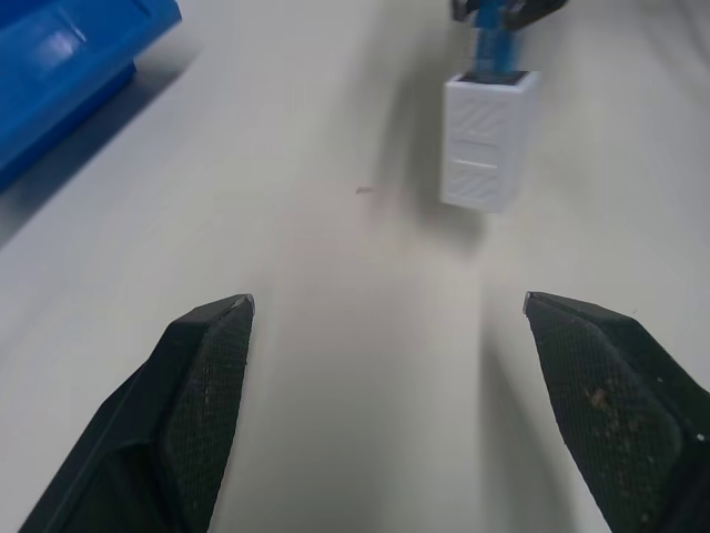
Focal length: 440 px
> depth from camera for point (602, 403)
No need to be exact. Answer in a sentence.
In camera coordinates, point (602, 403) has a depth of 7 centimetres.
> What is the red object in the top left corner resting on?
It's blue, not red; a white surface.
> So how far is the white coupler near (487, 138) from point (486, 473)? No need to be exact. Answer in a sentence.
The actual distance between the white coupler near (487, 138) and point (486, 473) is close to 9 centimetres.
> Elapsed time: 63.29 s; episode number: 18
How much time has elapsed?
63.29 s
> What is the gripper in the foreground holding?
The foreground gripper isn't holding anything.
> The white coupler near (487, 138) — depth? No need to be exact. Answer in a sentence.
In this image, the depth of the white coupler near (487, 138) is roughly 13 centimetres.
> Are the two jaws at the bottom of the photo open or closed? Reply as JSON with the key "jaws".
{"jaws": "open"}
